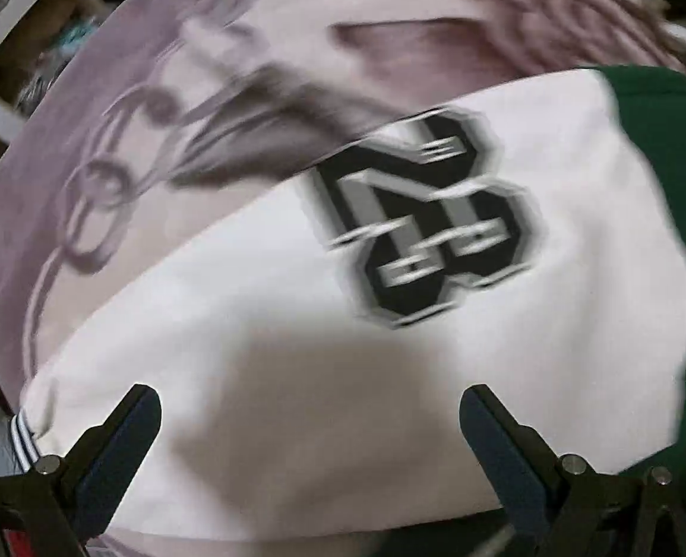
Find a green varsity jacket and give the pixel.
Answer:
[662, 133]

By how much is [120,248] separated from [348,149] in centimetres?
18.5

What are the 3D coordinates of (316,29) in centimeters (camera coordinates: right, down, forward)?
(-1.7, -20.8, 25.3)

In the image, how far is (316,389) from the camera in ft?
0.565

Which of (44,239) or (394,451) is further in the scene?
(44,239)

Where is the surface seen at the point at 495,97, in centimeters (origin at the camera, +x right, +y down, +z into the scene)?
(9.2, -10.5, 18.1)

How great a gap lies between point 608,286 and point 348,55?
232mm

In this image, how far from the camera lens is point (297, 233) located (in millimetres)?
183

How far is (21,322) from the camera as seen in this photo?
0.246m

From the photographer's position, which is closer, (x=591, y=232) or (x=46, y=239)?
(x=591, y=232)

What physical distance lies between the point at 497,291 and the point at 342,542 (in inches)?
6.05

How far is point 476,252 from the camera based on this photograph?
0.563 feet

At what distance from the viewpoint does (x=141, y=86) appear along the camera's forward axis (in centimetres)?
28.5

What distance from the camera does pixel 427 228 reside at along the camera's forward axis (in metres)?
0.176

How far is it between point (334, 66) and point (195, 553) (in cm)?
35.6

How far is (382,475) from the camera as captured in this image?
0.160 m

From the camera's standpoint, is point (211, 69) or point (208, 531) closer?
point (208, 531)

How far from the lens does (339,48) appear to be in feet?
0.794
